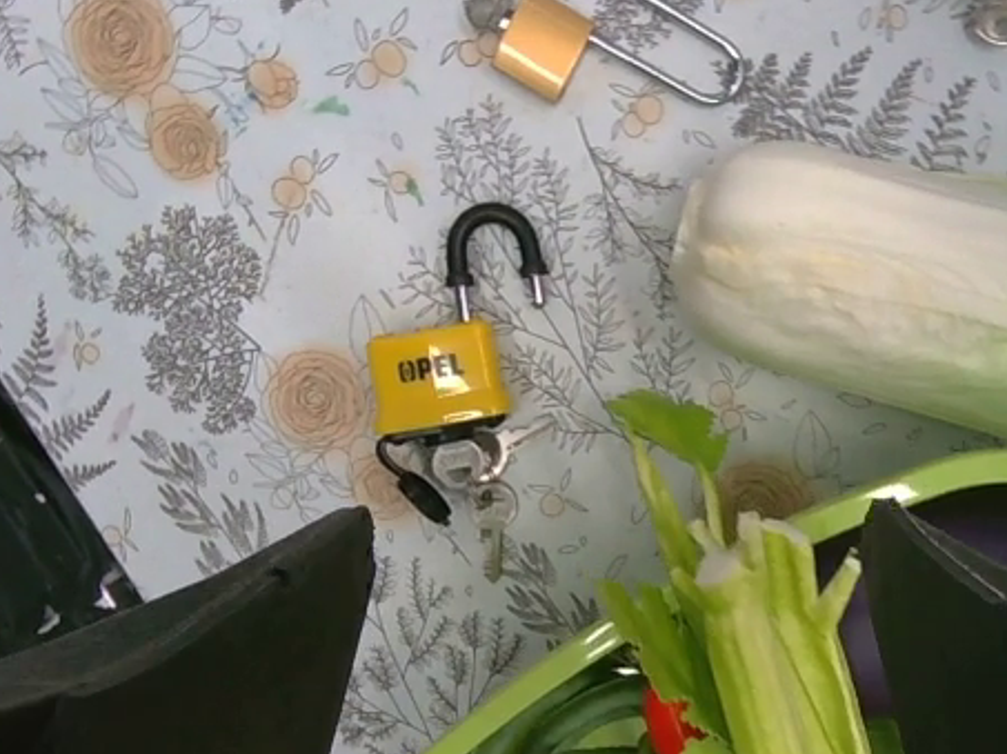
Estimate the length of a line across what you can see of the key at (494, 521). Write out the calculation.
Actual span ≈ 4.0 cm
Edges: (494, 481), (494, 581)
Apparent span = 581 − 481 = 100 px
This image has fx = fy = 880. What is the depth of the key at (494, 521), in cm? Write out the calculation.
Depth = focal length × actual span / apparent span = 880 × 4.0 / 100 = 35.2 cm
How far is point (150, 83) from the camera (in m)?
0.31
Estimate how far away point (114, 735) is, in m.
0.07
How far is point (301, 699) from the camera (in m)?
0.12
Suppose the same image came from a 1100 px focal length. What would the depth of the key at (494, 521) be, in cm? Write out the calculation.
Depth = focal length × actual span / apparent span = 1100 × 4.0 / 100 = 44.0 cm
